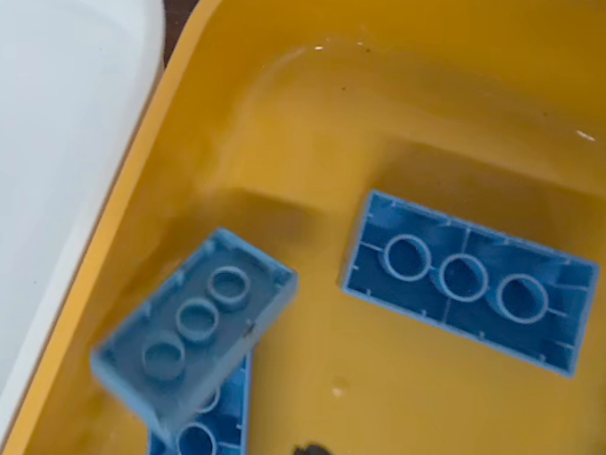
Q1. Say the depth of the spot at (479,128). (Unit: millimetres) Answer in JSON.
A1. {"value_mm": 232}

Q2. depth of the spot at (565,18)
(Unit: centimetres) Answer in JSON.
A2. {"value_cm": 18.5}

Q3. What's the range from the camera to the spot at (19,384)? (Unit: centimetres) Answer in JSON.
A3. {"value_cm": 16.3}

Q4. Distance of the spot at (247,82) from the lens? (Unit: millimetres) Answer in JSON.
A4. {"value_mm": 222}

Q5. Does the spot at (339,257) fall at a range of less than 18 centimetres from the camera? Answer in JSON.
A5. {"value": false}

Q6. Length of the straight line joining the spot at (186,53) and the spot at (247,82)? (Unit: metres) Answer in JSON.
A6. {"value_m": 0.056}

